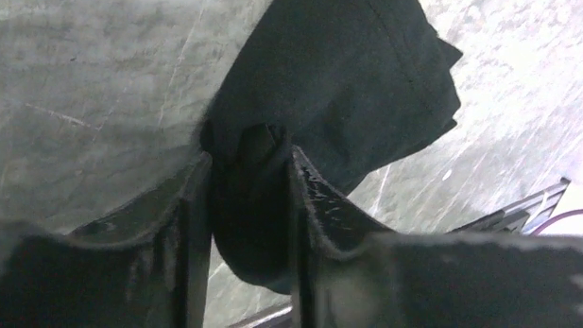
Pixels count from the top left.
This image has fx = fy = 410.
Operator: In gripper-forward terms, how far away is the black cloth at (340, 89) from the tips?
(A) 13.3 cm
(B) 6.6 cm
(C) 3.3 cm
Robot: C
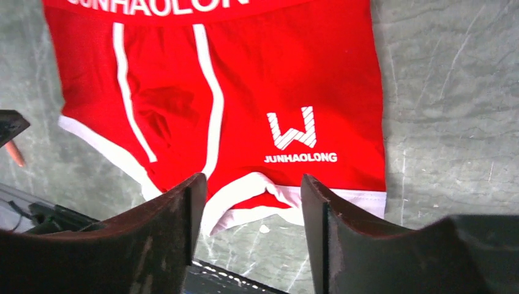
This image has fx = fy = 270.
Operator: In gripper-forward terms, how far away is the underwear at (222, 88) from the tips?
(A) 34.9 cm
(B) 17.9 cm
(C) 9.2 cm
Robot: C
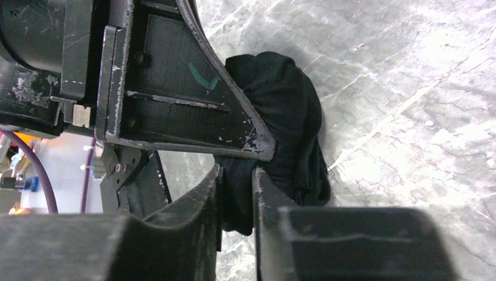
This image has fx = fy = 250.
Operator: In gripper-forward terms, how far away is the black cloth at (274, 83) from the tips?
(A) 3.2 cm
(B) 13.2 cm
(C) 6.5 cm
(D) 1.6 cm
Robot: A
